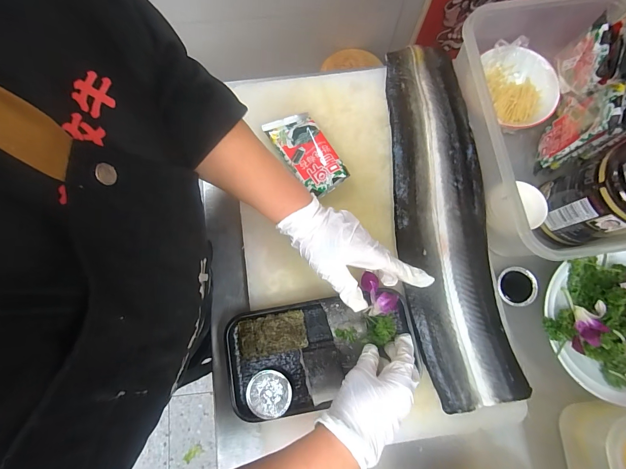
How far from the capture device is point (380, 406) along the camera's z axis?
31.1cm

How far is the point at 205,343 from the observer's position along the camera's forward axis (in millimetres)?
500

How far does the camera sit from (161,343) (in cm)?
22.0

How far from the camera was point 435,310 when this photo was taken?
431 millimetres

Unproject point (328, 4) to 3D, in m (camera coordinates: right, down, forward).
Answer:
(0.049, -0.733, 1.024)

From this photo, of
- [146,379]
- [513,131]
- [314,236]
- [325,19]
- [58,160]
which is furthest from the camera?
[325,19]

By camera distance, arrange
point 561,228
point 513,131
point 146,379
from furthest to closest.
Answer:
point 513,131 > point 561,228 > point 146,379

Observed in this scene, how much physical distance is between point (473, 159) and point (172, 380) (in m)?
0.45

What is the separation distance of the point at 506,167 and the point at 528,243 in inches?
3.84

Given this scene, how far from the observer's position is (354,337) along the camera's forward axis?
411mm

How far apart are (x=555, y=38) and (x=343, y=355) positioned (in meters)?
0.57

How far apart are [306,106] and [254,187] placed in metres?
0.23

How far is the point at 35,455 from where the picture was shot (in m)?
0.16

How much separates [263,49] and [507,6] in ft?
3.04

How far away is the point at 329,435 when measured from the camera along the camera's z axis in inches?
11.46

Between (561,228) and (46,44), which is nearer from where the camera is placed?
(46,44)

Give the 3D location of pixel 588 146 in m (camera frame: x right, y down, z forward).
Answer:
(0.352, -0.112, 0.411)

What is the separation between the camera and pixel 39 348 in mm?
161

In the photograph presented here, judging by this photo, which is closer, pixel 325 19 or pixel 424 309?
pixel 424 309

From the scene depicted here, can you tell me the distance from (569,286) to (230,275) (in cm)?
46.0

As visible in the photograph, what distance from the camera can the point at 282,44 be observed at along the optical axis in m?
1.16

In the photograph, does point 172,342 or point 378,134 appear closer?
point 172,342

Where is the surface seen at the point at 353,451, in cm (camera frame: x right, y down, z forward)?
(3.6, 19.4, 28.8)
